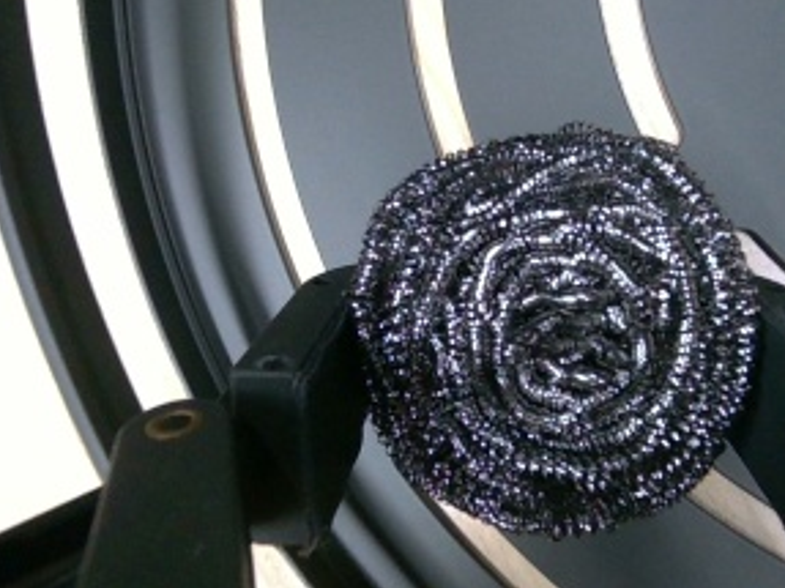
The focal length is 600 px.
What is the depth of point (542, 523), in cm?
7.2
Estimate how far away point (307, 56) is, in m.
0.132
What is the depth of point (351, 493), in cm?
13.2
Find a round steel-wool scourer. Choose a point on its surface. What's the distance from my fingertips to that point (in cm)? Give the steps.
Where the fingertips would meet: at (527, 296), depth ≈ 11.2 cm
Round steel-wool scourer: at (551, 296), depth ≈ 6.5 cm
Forward = object depth − fingertip depth = 6.5 − 11.2 = -4.7 cm
Right of the fingertips ≈ -0.1 cm
Down from the fingertips ≈ -0.3 cm
Total distance = √(forward² + right² + down²) = √((-4.7)² + (-0.1)² + (-0.3)²) = 4.7 cm
